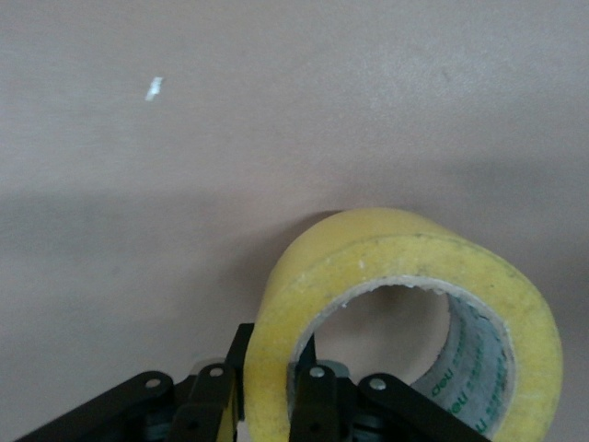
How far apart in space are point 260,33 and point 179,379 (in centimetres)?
17.8

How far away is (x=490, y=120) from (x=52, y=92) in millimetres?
207

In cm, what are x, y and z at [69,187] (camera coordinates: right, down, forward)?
(-10.7, -1.8, 16.6)

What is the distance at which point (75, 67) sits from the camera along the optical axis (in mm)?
157

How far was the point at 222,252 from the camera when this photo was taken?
7.03 inches

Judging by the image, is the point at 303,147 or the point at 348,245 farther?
the point at 303,147

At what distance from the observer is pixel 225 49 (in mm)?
161

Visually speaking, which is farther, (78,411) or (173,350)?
(173,350)

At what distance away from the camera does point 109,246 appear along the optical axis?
173mm

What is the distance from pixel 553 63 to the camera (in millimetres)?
175

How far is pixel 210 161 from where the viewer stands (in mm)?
170

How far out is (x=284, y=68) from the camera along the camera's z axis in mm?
165

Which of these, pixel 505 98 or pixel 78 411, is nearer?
pixel 78 411

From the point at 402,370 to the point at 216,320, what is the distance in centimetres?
10.6

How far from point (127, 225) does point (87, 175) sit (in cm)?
2.9

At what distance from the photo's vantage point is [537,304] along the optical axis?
0.12m

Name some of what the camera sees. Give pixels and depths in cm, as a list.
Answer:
- tape (405, 304): 19.0 cm

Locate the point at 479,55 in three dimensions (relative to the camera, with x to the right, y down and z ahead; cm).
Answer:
(8.9, -8.2, 17.2)
